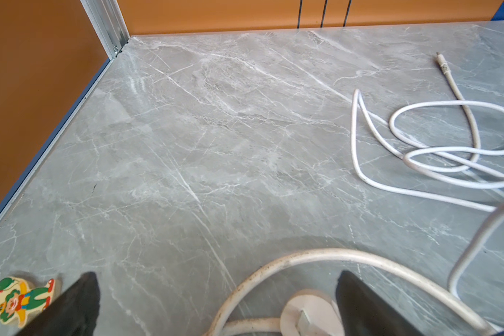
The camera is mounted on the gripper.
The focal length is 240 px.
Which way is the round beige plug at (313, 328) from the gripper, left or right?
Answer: right
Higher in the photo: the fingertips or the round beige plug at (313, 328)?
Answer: the fingertips
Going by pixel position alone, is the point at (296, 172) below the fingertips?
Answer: no
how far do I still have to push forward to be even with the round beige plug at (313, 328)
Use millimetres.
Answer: 14
